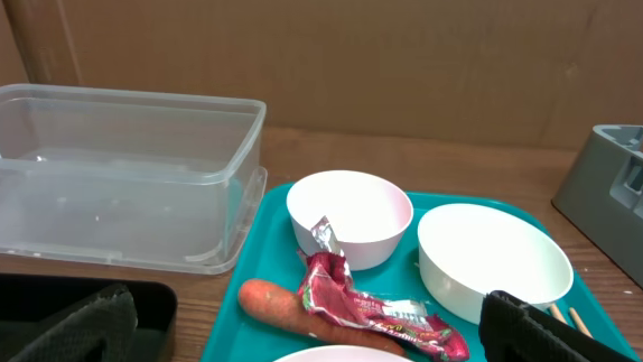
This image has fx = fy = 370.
- lens-to-cardboard wall at (x=398, y=52) distance: 55.6 centimeters
- the spot at (x=425, y=238) depth value: 32.6 centimeters
- the spot at (x=100, y=157) camera distance: 45.4 centimeters
